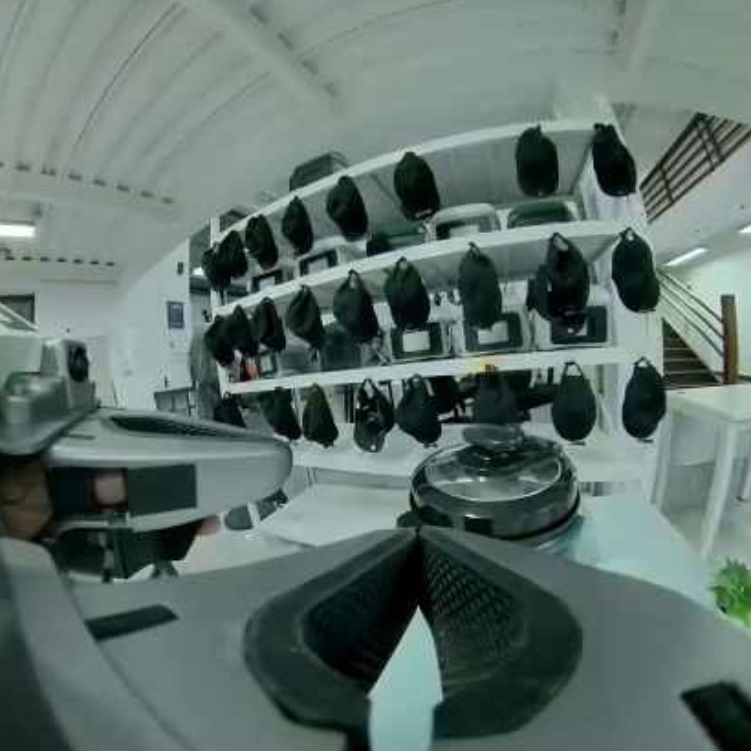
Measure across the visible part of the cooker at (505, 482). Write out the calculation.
Physical size ≈ 23.4 cm
Opposite edges: (419, 466), (580, 496)
Size in pixels = √((580 − 419)² + (496 − 466)²) = 164 px
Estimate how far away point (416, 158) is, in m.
0.791
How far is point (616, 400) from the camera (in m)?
1.172
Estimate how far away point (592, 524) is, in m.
0.524
